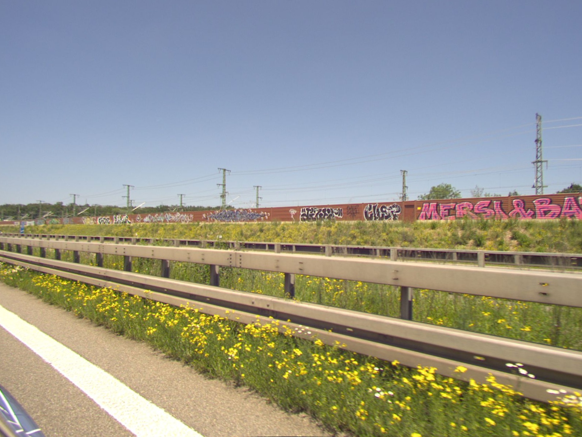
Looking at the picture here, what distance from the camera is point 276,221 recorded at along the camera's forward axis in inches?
1934

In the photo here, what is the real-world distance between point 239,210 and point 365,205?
73.3 ft

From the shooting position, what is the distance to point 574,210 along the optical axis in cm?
2903

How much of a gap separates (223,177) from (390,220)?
143 ft

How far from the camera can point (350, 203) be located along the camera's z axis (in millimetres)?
43159

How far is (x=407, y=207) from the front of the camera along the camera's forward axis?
38.7m

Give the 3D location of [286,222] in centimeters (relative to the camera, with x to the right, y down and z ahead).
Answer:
(-71, 51, 5016)

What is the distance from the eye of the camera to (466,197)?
3465 centimetres

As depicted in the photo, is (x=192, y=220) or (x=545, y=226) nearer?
(x=545, y=226)

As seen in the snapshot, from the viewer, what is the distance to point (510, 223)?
30613mm

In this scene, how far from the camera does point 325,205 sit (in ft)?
150

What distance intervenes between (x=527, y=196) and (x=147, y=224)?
224 ft

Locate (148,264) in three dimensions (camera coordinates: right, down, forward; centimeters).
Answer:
(-375, 119, 955)

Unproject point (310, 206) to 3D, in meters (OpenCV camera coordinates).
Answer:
(2.55, -1.50, 47.46)

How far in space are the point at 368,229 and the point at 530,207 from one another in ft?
47.5

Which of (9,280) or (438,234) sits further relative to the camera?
(438,234)

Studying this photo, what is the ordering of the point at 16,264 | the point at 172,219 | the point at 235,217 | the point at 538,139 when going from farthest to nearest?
the point at 172,219 > the point at 235,217 > the point at 538,139 > the point at 16,264

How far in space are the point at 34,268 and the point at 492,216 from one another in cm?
3295

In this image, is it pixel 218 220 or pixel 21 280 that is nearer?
pixel 21 280

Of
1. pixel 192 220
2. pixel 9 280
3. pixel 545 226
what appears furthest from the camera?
pixel 192 220

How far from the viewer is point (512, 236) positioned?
95.9 ft

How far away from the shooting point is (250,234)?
48593 millimetres

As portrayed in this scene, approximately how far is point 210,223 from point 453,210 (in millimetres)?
39791
